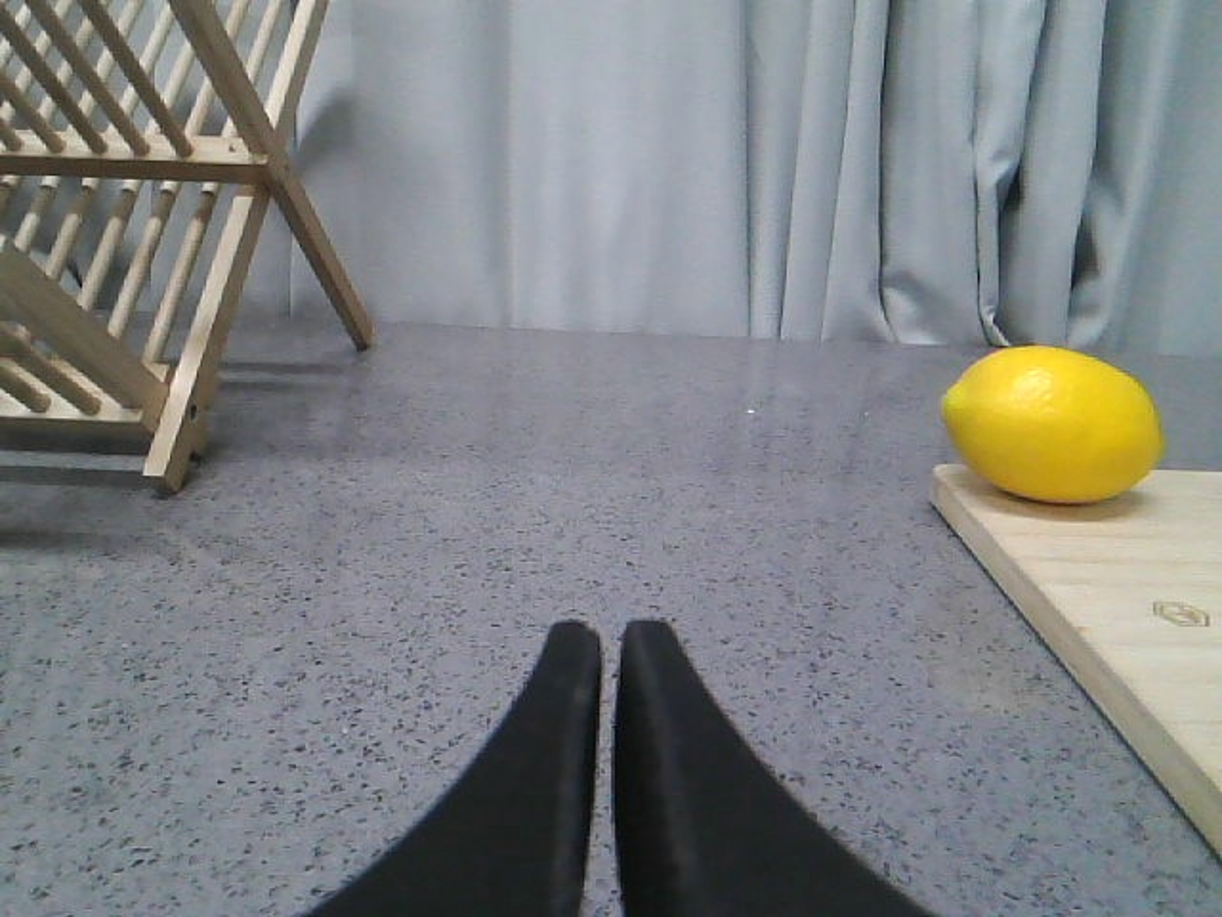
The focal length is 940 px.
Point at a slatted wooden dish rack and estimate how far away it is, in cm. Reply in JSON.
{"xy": [104, 333], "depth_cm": 38.5}
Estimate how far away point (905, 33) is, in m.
0.69
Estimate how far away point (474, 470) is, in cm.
47.3
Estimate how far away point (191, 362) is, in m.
0.45
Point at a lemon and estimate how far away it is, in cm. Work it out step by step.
Pixel: (1054, 425)
Edges: (1052, 346), (1052, 501)
Apparent size = 501 - 346 = 155 px
True size: about 6.4 cm
Distance = focal length * true size / apparent size = 940 * 6.4 / 155 = 38.8 cm
